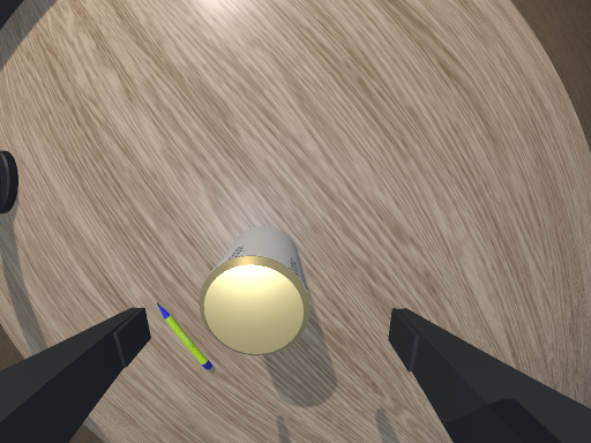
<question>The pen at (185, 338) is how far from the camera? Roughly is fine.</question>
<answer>0.27 metres</answer>
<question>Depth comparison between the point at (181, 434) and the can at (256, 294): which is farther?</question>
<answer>The point at (181, 434)</answer>
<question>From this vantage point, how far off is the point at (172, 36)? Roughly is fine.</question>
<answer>0.24 metres</answer>
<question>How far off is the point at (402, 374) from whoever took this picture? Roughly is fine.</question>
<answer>0.30 metres</answer>
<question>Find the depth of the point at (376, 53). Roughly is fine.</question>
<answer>0.25 metres</answer>
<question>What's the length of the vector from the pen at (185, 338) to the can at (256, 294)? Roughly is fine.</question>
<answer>0.18 metres</answer>
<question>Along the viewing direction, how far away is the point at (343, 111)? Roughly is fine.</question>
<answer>0.26 metres</answer>
